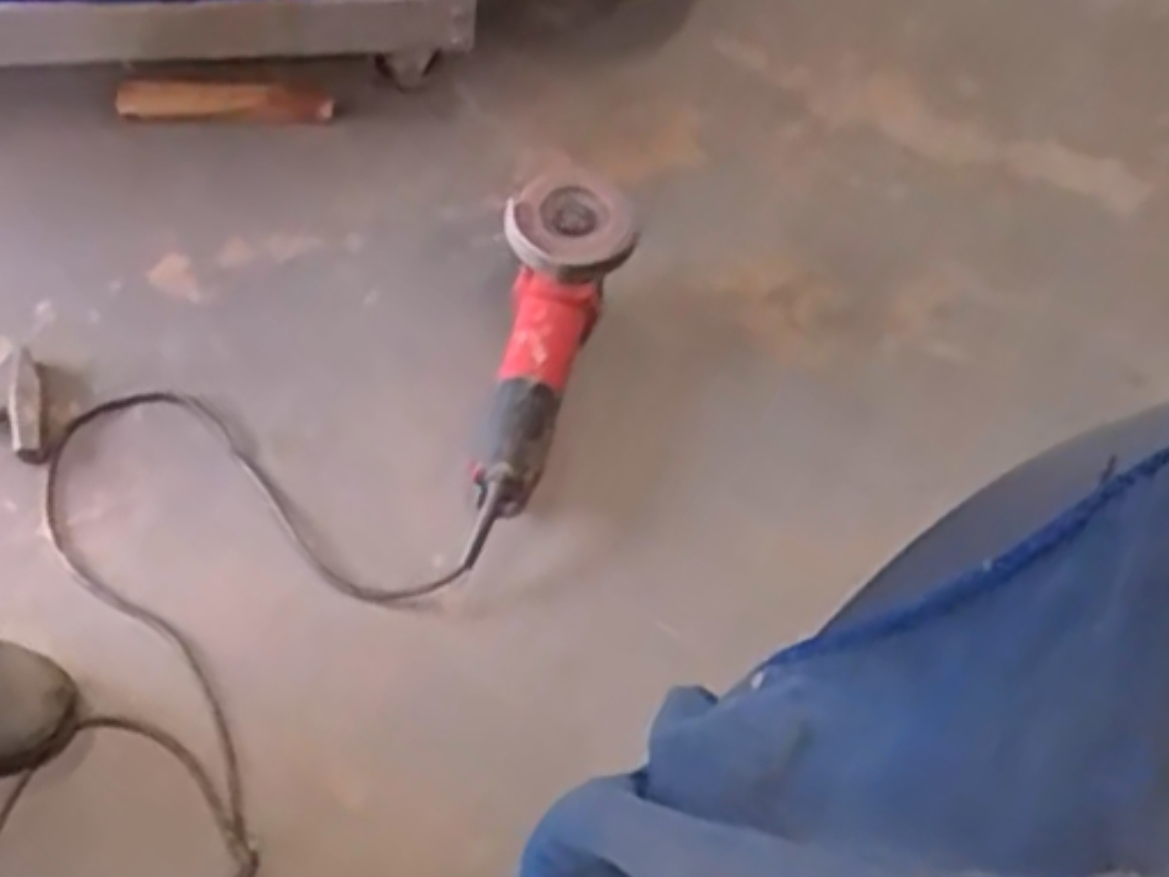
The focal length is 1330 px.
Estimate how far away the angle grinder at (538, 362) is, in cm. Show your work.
Opposite edges: (558, 172), (517, 515)
True span ≈ 28.0 cm
Span in the image = sqrt((558 - 517)^2 + (515 - 172)^2) = 345 px
Distance = focal length * true span / span in the image = 1330 * 28.0 / 345 = 107.9 cm
